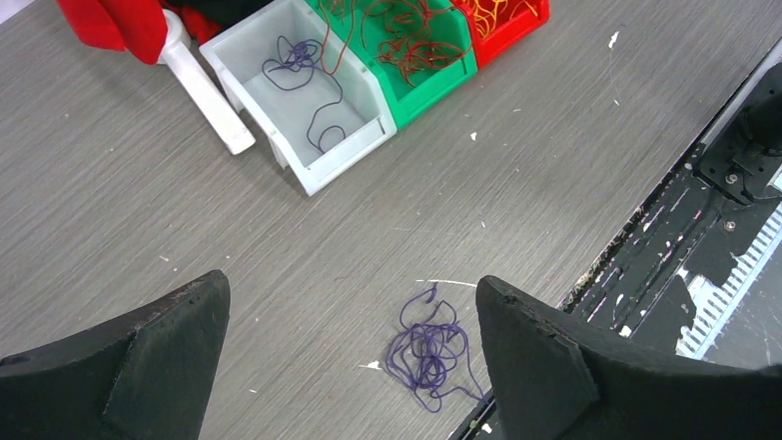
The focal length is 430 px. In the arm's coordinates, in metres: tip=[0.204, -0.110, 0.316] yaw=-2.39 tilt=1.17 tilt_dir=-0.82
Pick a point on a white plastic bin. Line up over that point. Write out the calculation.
White plastic bin: pixel (236, 53)
Spot straight below the gripper: (354, 334)
Error right in the image ≈ -0.126 m
Error up in the image ≈ 0.288 m
Image right, in the arm's axes = (cos(yaw), sin(yaw)) = (cos(-2.39), sin(-2.39)) = (-0.731, -0.683)
Image up, in the arm's axes = (-sin(yaw), cos(yaw)) = (0.683, -0.731)
Move = error right · image right + error up · image up = -0.126 · (-0.731, -0.683) + 0.288 · (0.683, -0.731) = (0.289, -0.124) m
New position = tip + move = (0.204, -0.110) + (0.289, -0.124) = (0.493, -0.234) m
Length of the move = √(0.289² + (-0.124)²) = 0.314 m
Already lined up (within 0.02 m)? 0.314 ≥ 0.02, so no
